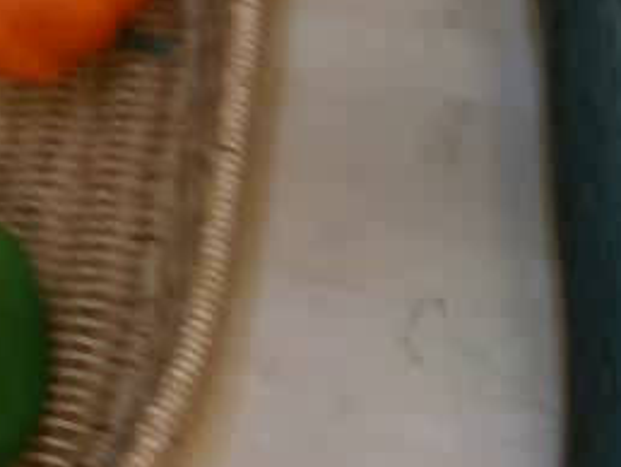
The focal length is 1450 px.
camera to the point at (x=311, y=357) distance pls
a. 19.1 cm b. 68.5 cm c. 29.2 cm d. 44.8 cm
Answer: d
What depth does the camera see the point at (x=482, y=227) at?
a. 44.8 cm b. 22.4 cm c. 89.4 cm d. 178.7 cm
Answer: a
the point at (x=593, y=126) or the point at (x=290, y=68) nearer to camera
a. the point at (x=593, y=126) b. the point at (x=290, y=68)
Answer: a
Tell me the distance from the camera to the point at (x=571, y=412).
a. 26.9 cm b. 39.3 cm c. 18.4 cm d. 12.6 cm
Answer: b
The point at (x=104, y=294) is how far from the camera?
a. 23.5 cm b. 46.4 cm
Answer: b
